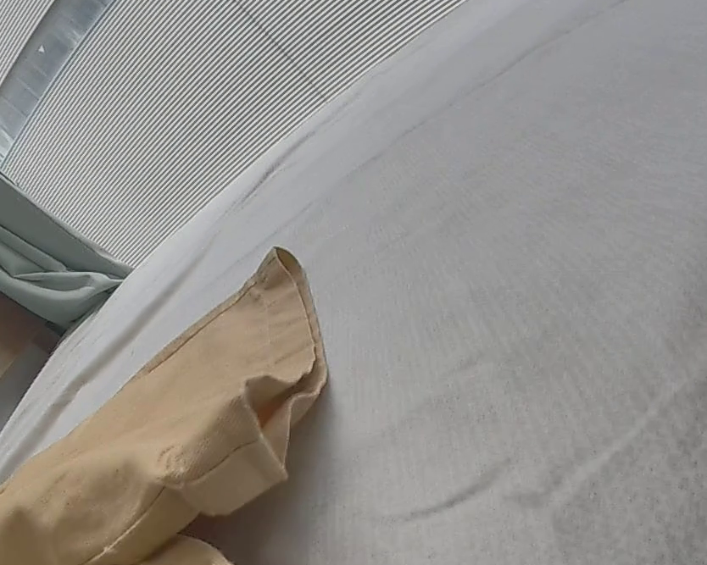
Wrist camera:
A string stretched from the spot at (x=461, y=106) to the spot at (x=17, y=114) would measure 1202 mm.
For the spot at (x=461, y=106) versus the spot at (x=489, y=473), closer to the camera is the spot at (x=489, y=473).
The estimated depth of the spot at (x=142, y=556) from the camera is 86 mm.
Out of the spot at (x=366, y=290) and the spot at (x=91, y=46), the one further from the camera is the spot at (x=91, y=46).
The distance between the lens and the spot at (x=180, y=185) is 1105 mm.
